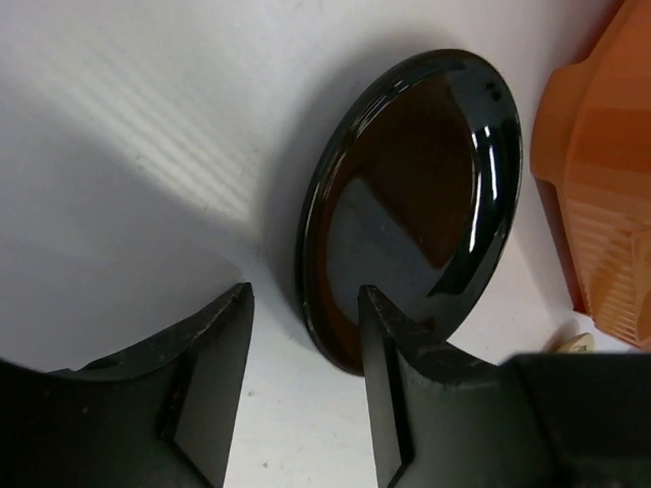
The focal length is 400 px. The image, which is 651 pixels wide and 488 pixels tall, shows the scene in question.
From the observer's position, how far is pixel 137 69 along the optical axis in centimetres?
10.7

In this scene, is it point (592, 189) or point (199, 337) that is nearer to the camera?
point (199, 337)

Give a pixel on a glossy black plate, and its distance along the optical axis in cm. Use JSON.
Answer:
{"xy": [417, 203], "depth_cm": 18.9}

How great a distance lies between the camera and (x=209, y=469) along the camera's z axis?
0.10 metres

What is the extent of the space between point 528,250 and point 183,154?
0.27 meters

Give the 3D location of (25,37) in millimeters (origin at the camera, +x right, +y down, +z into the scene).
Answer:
(-67, -49, 91)

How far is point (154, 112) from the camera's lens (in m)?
0.11

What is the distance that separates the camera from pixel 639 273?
270mm

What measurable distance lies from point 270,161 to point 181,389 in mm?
85

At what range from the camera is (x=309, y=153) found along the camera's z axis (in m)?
0.15

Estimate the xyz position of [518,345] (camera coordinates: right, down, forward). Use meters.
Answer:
(0.178, 0.086, 0.352)

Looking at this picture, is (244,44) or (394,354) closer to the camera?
(394,354)

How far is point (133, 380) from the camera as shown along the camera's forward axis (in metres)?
0.06

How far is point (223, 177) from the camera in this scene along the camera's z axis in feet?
0.43

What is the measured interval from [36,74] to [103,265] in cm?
5.2

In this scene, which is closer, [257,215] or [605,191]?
[257,215]

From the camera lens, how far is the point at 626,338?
1.251 feet

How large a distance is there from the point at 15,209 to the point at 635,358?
125 millimetres
